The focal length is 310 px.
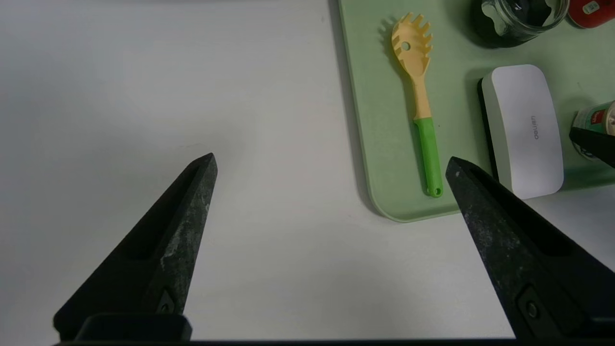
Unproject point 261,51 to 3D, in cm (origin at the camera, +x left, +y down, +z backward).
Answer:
(4.1, -11.2, -28.1)

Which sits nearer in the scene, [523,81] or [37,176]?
[37,176]

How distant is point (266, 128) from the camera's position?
27.7cm

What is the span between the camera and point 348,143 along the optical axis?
0.950 feet

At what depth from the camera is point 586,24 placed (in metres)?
0.339

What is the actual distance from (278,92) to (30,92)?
0.652 feet

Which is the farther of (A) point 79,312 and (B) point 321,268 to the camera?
(B) point 321,268

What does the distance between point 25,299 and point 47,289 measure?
0.015m

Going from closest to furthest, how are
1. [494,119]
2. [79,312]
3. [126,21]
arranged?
[79,312], [126,21], [494,119]

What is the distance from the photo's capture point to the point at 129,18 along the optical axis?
0.262 meters

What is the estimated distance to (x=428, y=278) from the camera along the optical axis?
295mm

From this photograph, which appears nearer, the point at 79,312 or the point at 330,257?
the point at 79,312

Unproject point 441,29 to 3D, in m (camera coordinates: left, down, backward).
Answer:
(-0.137, -0.149, -0.314)

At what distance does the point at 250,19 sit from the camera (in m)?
0.281

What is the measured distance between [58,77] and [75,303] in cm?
26.4

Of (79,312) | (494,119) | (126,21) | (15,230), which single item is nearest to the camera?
(79,312)

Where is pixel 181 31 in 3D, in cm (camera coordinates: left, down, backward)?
(11.0, -12.6, -26.9)

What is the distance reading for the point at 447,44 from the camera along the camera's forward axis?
314 millimetres

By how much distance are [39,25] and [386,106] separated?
302 mm

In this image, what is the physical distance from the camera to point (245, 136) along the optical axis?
27.3 centimetres

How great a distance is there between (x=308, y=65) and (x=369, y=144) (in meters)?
0.094

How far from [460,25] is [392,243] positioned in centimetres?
23.5

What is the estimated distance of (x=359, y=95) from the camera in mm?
291
